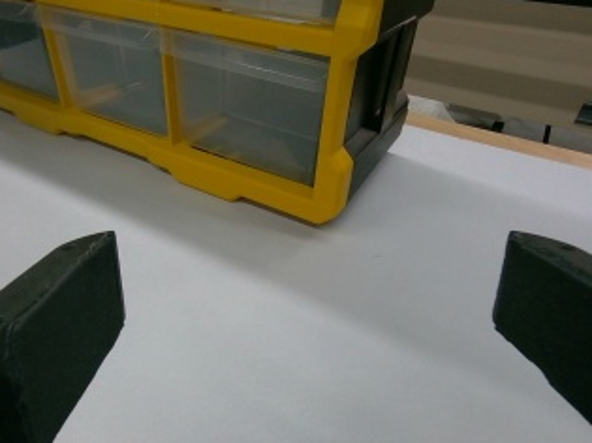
- In terms of distance to the camera, which is greater: the surface at (576, 421) or the surface at (14, 186)?
= surface at (14, 186)
- In the actual world, the surface at (405, 173) is how far from the surface at (566, 83) (cm)? Leave out the unit.
= 116.4
- Check whether the distance from the camera to the surface at (6, 49) is below 60 centimetres. True or false?
= True.
- Depth estimate for the surface at (405, 173), please. Report lengths in cm. Leave out the unit.
= 34.3
- How far back from the lens is the surface at (566, 83) (cm)? Leave out the unit.
= 121.3
- From this vantage point, how far off is the surface at (391, 380) (cm)? Leave out the unit.
= 18.5
- Let me know the depth of the surface at (438, 261). Report lengths in cm. Leave out the unit.
= 25.4
- Q: distance between the surface at (6, 49) and the surface at (576, 421) (cm)? Leave out the unit.
= 47.8
